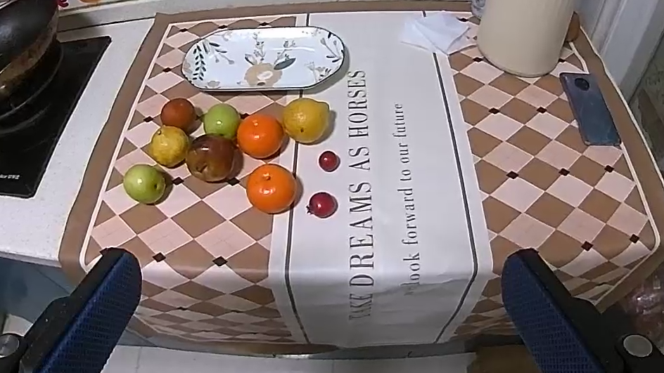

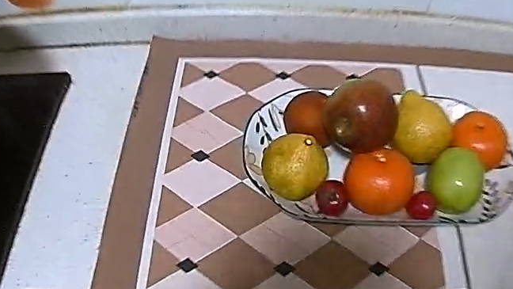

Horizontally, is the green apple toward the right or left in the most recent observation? right
